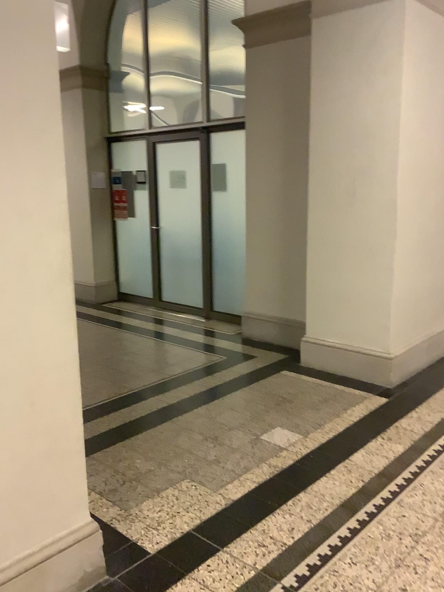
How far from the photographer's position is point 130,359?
4.74 m

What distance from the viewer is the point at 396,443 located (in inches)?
126

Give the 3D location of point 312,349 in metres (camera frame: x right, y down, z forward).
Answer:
(0.76, 0.45, 4.55)

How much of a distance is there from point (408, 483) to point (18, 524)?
1.90m

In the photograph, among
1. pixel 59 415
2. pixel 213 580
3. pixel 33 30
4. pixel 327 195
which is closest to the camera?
pixel 33 30

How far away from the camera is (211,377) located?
431 centimetres

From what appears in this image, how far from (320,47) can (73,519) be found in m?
3.69

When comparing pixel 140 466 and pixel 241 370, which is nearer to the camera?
pixel 140 466

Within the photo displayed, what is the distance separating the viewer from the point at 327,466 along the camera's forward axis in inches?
117

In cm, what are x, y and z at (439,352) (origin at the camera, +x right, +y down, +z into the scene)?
(188, 49, 465)

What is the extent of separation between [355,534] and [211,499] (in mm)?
701

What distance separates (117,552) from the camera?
2.29 meters

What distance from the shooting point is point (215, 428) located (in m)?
3.44

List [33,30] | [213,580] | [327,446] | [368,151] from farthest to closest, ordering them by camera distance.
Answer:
1. [368,151]
2. [327,446]
3. [213,580]
4. [33,30]

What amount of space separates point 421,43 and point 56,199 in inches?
124

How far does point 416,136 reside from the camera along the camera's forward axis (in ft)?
12.8

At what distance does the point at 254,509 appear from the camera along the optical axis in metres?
2.57

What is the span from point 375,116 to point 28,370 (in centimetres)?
312

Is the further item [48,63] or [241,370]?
[241,370]

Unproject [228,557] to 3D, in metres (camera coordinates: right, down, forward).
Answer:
(0.03, 1.08, 2.24)

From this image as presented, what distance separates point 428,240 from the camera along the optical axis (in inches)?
169

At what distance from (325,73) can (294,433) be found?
2702 millimetres

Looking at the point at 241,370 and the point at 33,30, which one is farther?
the point at 241,370
